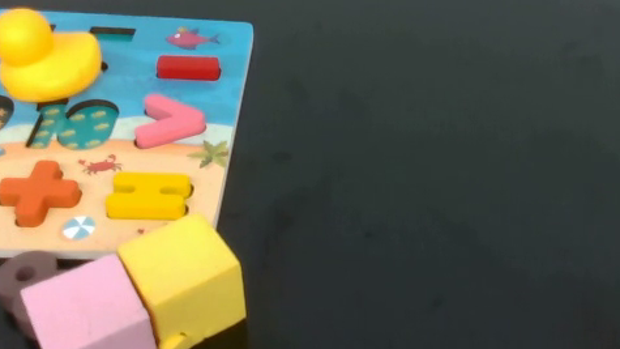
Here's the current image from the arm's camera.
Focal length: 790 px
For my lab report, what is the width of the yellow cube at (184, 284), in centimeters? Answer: Looks like 3 centimeters.
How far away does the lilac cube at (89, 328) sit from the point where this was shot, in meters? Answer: That's 0.26 meters.
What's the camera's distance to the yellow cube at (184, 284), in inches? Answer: Its depth is about 11 inches.
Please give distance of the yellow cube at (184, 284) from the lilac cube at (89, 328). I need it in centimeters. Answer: 3 centimeters
